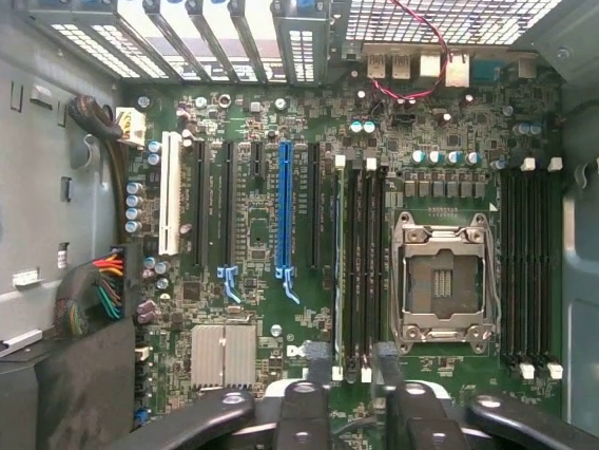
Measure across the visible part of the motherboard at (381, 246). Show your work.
Real size ~ 30.9 cm
Endpoints: (144, 251), (559, 244)
Apparent size = sqrt((559 - 144)**2 + (251 - 244)**2) = 415 px
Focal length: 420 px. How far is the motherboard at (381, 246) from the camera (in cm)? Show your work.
Distance from the camera = focal length * real size / apparent size = 420 * 30.9 / 415 = 31.3 cm
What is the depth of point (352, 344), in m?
0.30
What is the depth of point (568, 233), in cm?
31.2
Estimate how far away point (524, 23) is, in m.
0.25
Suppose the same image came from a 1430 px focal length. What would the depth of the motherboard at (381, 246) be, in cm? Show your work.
Distance from the camera = focal length * real size / apparent size = 1430 * 30.9 / 415 = 106.5 cm
